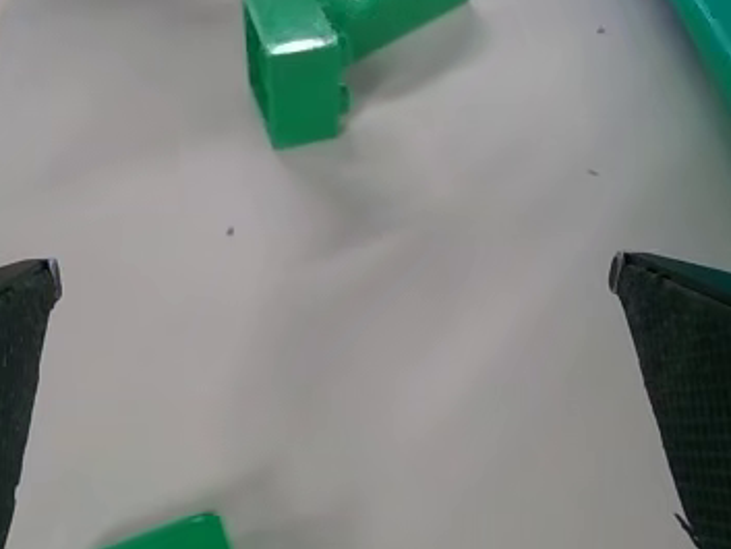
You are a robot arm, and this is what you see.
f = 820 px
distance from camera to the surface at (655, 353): 9.9 cm.
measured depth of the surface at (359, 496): 17.0 cm.
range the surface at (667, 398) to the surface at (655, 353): 0.6 cm.
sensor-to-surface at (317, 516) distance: 16.7 cm.
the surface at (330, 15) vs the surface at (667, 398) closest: The surface at (667, 398).
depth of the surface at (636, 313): 10.3 cm.
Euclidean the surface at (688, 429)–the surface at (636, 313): 1.7 cm.
